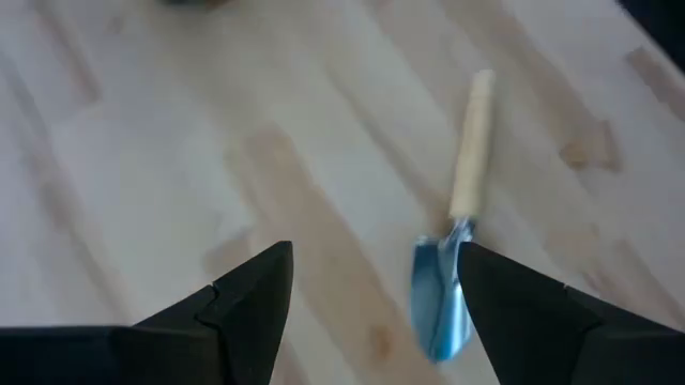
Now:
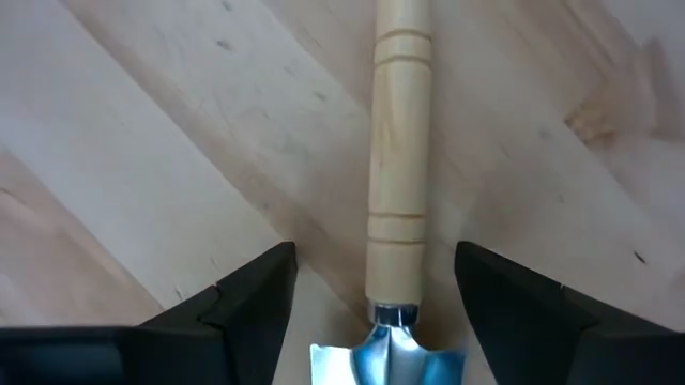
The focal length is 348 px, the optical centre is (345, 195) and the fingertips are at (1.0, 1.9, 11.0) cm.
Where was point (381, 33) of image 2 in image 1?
[470, 98]
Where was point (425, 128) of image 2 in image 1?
[487, 141]
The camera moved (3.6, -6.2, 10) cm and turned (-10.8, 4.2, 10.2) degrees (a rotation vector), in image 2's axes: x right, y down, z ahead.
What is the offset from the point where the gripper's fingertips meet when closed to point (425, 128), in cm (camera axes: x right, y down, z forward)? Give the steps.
In image 1: (487, 141)
Lens distortion: small
Corrected for the turn = (487, 141) rotated by (10.8, -4.2, -10.2) degrees = (447, 50)
Parallax in y = 50 - 128 = -78 px
Pixels from centre = 50 - 195 = -145 px
Depth = (focal length * move down - pixels from centre * move ahead) / parallax = (348 * (-6.2) - (-145) * 10) / (-78) = (-2157.6 - (-1450)) / (-78) = -707.6 / (-78) = 9.1 cm
Right of the camera = (x - centre x) * depth / focal length = (425 - 345) * 9.1 / 348 = 2.1 cm
Down from the camera = (y - centre y) * depth / focal length = (128 - 195) * 9.1 / 348 = -1.8 cm
From the fingertips = (right, down, depth) - fingertips = (2.1, -1.8, 9.1) - (1.0, 1.9, 11.0) = (1.1, -3.7, -1.9) cm
Between the fingers? no
